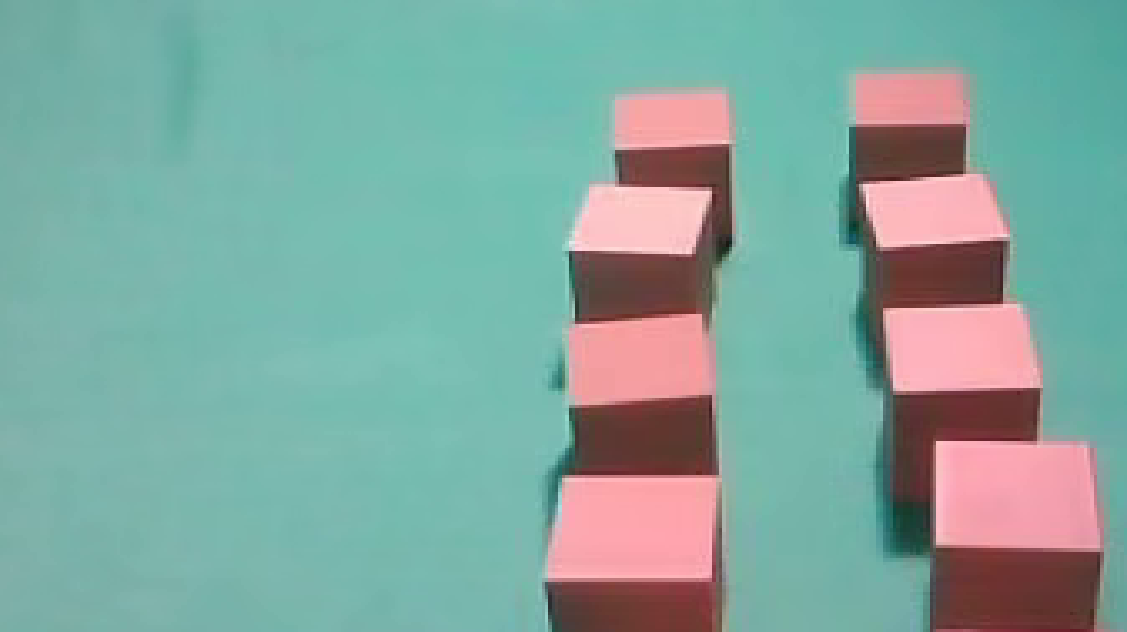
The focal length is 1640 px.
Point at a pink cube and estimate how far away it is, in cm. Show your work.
Position in the image: (1014, 509)
Edge pixels: (934, 536), (1101, 536)
Size in pixels = 1101 - 934 = 167 px
Physical size ~ 2.8 cm
Distance from the camera = focal length * physical size / size in pixels = 1640 * 2.8 / 167 = 27.5 cm
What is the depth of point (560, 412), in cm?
35.4
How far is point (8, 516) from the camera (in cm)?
33.4
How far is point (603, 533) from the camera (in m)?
0.282
